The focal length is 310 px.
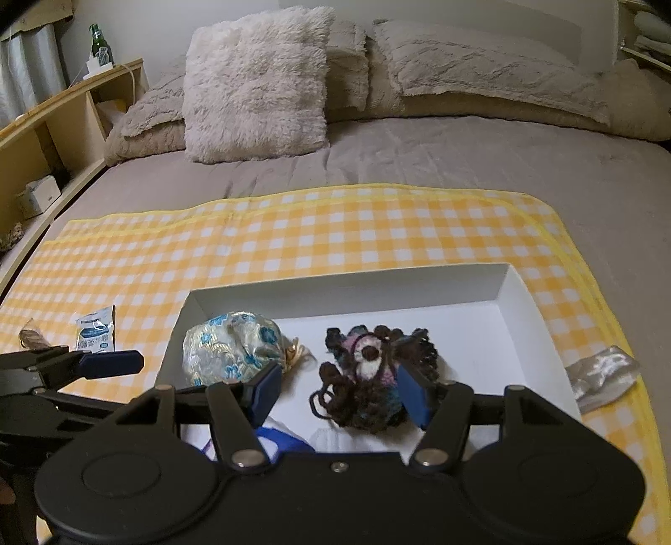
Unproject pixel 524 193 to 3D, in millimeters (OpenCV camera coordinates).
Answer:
(291, -156, 425)

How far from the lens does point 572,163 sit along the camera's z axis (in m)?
0.50

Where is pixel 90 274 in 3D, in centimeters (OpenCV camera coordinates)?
(-42.1, -2.7, 39.6)

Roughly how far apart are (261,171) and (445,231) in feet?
1.19

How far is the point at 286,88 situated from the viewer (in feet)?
1.70

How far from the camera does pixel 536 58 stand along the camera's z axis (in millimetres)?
583

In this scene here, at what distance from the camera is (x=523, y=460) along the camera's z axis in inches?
1.90

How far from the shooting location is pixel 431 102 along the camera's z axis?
2.145 feet

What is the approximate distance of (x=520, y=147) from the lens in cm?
54.7

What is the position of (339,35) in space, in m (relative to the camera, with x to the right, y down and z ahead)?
(-0.008, -0.717, 0.663)

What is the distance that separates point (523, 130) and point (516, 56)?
258mm

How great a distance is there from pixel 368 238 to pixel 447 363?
0.616 ft

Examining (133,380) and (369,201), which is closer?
(133,380)

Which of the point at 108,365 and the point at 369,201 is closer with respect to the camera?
the point at 108,365

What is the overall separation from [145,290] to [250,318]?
0.22 metres

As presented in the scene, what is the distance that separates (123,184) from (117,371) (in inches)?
26.18

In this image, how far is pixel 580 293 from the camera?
11.43 inches

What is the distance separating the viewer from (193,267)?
38.5 cm

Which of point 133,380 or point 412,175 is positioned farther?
point 412,175

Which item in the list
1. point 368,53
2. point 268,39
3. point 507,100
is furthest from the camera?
point 368,53

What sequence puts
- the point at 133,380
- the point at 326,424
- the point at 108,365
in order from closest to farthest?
the point at 108,365, the point at 326,424, the point at 133,380

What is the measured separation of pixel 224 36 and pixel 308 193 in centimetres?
46.5

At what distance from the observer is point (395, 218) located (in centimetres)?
40.2
